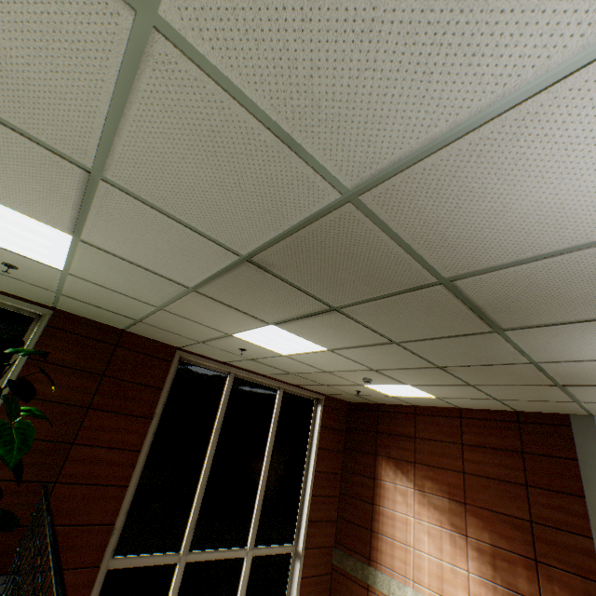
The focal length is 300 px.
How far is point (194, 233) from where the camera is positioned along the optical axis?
6.68 feet

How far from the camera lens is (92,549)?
4285mm

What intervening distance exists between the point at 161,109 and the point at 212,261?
1218 millimetres

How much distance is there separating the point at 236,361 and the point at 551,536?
5.82 metres

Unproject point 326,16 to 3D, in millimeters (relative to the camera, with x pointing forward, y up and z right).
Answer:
(875, 828, 83)

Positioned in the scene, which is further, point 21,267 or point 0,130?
point 21,267

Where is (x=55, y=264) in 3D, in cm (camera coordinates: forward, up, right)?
(299, 33, -244)

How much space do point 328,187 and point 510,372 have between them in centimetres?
349

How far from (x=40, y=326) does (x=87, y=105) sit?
445 cm

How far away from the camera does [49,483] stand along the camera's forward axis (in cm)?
414

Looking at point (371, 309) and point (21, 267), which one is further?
point (21, 267)

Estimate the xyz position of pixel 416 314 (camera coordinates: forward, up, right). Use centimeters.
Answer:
(257, -14, 102)

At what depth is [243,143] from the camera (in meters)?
1.32

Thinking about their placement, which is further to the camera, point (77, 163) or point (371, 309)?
point (371, 309)

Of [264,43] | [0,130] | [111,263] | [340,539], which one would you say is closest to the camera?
[264,43]

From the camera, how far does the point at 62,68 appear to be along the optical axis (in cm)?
116

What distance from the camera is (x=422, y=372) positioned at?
421 cm

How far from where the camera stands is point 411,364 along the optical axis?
3977 millimetres

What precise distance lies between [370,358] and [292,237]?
8.72 ft

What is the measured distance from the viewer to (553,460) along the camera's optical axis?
488 centimetres

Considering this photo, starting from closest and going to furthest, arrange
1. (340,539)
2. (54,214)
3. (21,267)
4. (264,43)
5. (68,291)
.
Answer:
(264,43) → (54,214) → (21,267) → (68,291) → (340,539)

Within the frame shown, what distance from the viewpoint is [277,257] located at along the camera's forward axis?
2.13m

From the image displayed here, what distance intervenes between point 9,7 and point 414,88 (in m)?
1.39
